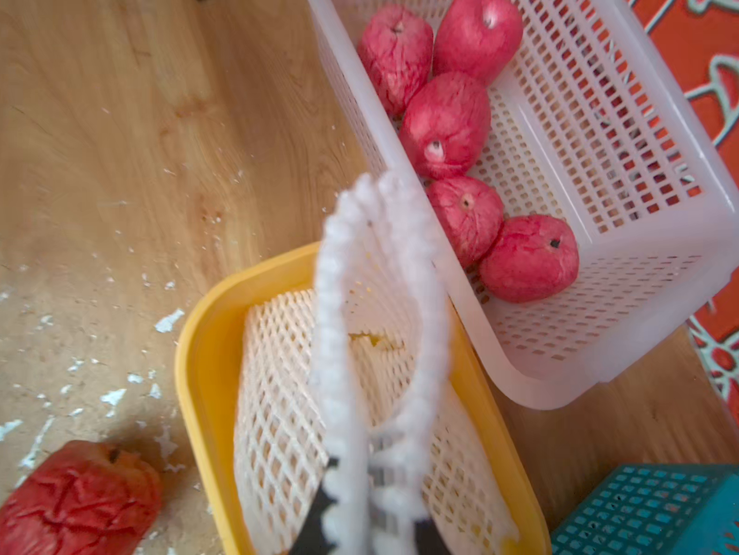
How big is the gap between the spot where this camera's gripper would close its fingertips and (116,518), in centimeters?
14.7

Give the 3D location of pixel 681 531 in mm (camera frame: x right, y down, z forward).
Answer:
(178, 135, 182)

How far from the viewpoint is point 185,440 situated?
8.39 inches

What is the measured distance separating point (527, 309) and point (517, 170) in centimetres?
15.0

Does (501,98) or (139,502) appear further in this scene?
(501,98)

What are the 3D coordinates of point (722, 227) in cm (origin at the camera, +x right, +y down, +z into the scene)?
(27.7, -3.6, 24.4)

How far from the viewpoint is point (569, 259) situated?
0.233m

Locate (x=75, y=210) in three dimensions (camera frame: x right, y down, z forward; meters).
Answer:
(-0.216, -0.046, 0.225)

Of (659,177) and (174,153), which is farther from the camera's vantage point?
(659,177)

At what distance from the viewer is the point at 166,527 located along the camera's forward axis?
201 millimetres

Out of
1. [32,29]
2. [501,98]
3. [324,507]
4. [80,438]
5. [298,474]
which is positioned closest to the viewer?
[324,507]

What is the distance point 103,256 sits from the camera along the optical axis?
0.223m

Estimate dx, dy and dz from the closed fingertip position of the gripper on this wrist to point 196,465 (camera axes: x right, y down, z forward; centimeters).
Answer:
(-11.7, 7.0, 11.6)

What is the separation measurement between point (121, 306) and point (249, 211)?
110 mm

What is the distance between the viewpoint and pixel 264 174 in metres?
0.265

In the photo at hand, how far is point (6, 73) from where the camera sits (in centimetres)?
23.3

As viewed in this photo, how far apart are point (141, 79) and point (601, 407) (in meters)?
0.496

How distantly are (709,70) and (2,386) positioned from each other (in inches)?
24.76

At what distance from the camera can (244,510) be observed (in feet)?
0.522

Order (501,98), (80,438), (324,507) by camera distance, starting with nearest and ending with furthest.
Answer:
(324,507) < (80,438) < (501,98)

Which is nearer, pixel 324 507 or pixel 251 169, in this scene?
pixel 324 507

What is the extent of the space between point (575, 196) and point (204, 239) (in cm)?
36.7

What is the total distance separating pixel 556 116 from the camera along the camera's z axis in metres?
0.330

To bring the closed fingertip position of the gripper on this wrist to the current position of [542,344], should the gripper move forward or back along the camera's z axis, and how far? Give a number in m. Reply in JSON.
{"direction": "forward", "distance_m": 0.112}

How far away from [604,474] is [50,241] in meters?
0.483

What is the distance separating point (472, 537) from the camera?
0.176 metres

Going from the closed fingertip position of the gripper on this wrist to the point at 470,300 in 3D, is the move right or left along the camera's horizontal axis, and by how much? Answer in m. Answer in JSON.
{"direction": "right", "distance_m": 0.055}
